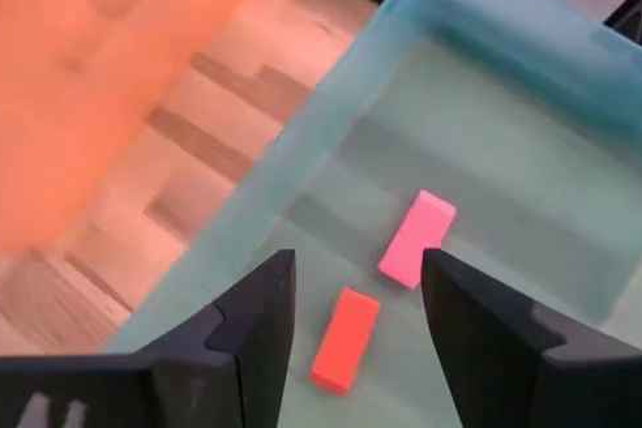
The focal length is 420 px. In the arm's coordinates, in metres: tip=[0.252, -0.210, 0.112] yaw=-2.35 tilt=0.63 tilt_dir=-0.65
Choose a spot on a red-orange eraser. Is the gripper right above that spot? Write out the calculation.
Red-orange eraser: pixel (343, 338)
Going straight down, the gripper lands at: (365, 287)
Offset right in the image: about -0.011 m
Offset up in the image: about -0.026 m
Image right, in the arm's axes = (cos(yaw), sin(yaw)) = (cos(-2.35), sin(-2.35)) = (-0.703, -0.711)
Image up, in the arm's axes = (-sin(yaw), cos(yaw)) = (0.711, -0.703)
Move = offset right * image right + offset up * image up = -0.011 * (-0.703, -0.711) + (-0.026) * (0.711, -0.703) = (-0.011, 0.026) m
Target = tip + move = (0.252, -0.210) + (-0.011, 0.026) = (0.241, -0.184) m
Distance to move = sqrt((-0.011)^2 + 0.026^2) = 0.028 m
Lined up (within 0.02 m)? 0.028 >= 0.02, so no
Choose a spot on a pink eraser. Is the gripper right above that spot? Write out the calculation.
Pink eraser: pixel (416, 238)
Going straight down, the gripper lands at: (365, 287)
Offset right in the image: about 0.028 m
Offset up in the image: about 0.025 m
Image right, in the arm's axes = (cos(yaw), sin(yaw)) = (cos(-2.35), sin(-2.35)) = (-0.703, -0.711)
Image up, in the arm's axes = (-sin(yaw), cos(yaw)) = (0.711, -0.703)
Move = offset right * image right + offset up * image up = 0.028 * (-0.703, -0.711) + 0.025 * (0.711, -0.703) = (-0.002, -0.037) m
Target = tip + move = (0.252, -0.210) + (-0.002, -0.037) = (0.250, -0.247) m
Distance to move = sqrt((-0.002)^2 + (-0.037)^2) = 0.037 m
Lined up (within 0.02 m)? 0.037 >= 0.02, so no
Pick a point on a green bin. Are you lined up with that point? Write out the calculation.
Green bin: pixel (551, 55)
Going straight down, the gripper lands at: (365, 287)
Offset right in the image: about 0.096 m
Offset up in the image: about 0.112 m
Image right, in the arm's axes = (cos(yaw), sin(yaw)) = (cos(-2.35), sin(-2.35)) = (-0.703, -0.711)
Image up, in the arm's axes = (-sin(yaw), cos(yaw)) = (0.711, -0.703)
Move = offset right * image right + offset up * image up = 0.096 * (-0.703, -0.711) + 0.112 * (0.711, -0.703) = (0.012, -0.147) m
Target = tip + move = (0.252, -0.210) + (0.012, -0.147) = (0.264, -0.357) m
Distance to move = sqrt(0.012^2 + (-0.147)^2) = 0.147 m
Lined up (within 0.02 m)? 0.147 >= 0.02, so no
